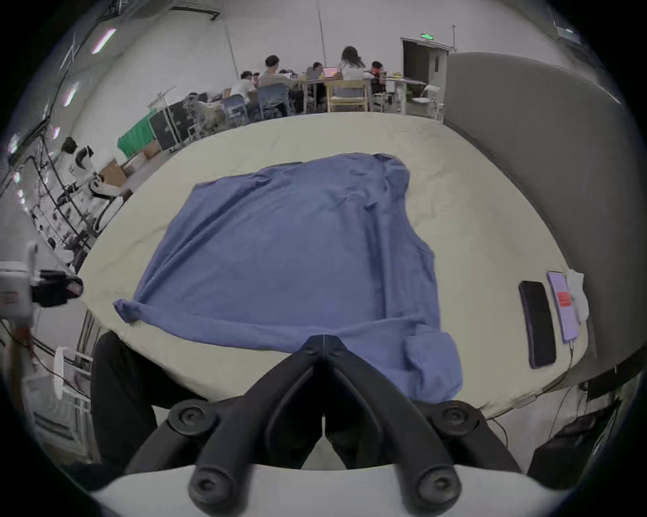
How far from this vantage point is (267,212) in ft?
1.362

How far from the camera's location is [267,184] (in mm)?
489

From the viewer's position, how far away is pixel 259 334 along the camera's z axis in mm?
250

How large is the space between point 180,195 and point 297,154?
1.513 feet

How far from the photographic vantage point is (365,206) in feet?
1.273

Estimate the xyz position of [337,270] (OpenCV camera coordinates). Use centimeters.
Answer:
(2.3, 1.9, 30.4)

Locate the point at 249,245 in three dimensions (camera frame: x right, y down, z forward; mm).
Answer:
(-145, -26, 358)

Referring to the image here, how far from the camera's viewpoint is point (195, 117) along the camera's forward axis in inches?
100.24

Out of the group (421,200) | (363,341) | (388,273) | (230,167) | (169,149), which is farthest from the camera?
(169,149)

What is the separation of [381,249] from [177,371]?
407 mm

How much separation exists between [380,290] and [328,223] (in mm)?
167

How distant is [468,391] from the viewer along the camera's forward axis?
0.166 m

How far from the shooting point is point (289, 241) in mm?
352

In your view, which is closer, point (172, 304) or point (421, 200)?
point (172, 304)

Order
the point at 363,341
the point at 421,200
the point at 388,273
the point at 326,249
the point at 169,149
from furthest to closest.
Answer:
the point at 169,149 → the point at 421,200 → the point at 326,249 → the point at 388,273 → the point at 363,341

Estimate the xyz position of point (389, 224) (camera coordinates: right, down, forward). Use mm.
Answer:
(122, -64, 341)

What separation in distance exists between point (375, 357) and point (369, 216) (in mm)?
260

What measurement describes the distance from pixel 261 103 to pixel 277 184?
9.998 feet

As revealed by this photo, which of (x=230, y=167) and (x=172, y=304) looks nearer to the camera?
(x=172, y=304)

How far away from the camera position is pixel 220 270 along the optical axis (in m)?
0.325

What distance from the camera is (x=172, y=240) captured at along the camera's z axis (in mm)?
402

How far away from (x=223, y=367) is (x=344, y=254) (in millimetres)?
264

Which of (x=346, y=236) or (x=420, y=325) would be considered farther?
(x=346, y=236)
